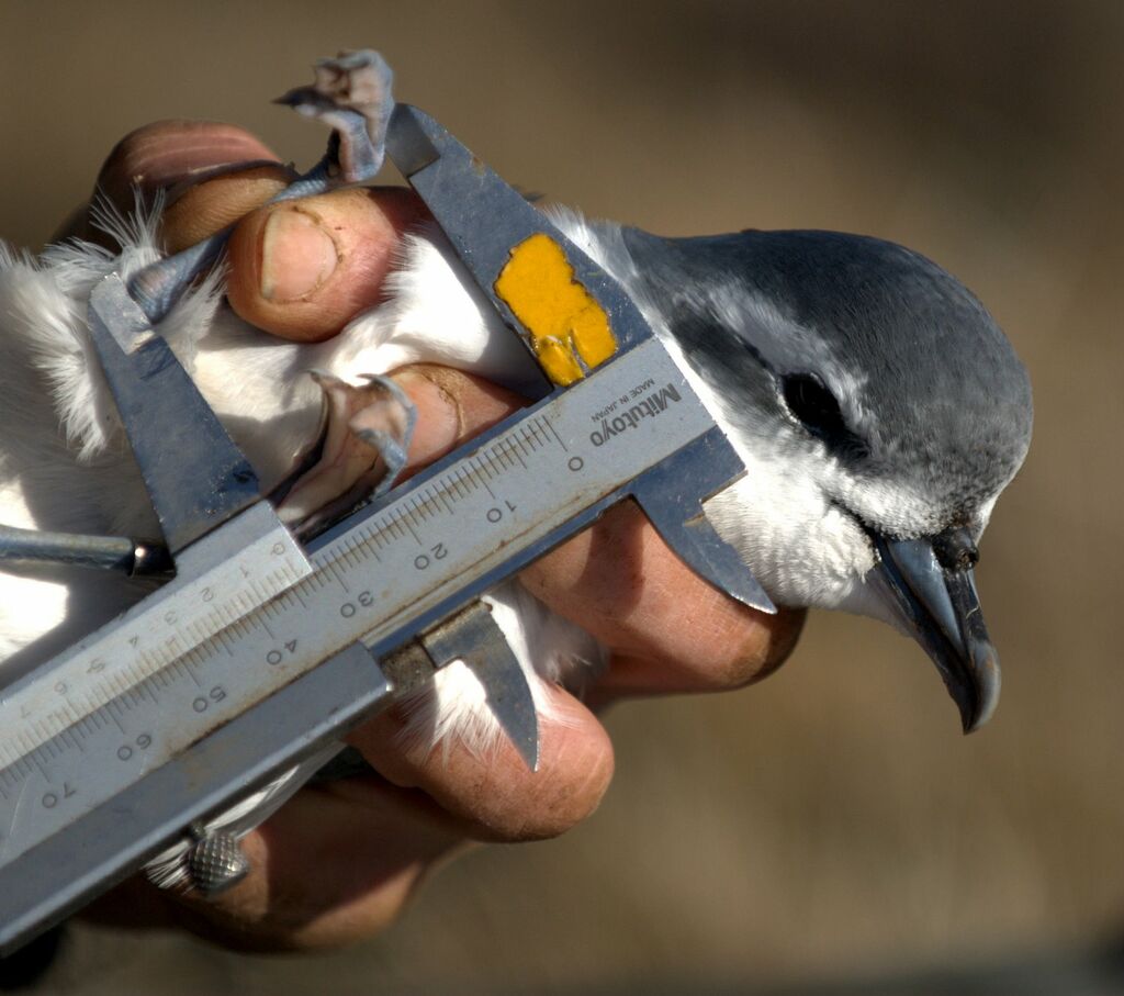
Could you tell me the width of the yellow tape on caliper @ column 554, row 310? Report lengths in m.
The yellow tape on caliper @ column 554, row 310: about 0.008 m.
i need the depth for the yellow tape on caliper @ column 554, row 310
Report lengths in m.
Estimated at 0.207 m.
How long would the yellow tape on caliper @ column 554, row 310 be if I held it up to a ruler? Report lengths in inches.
close to 0.6 in
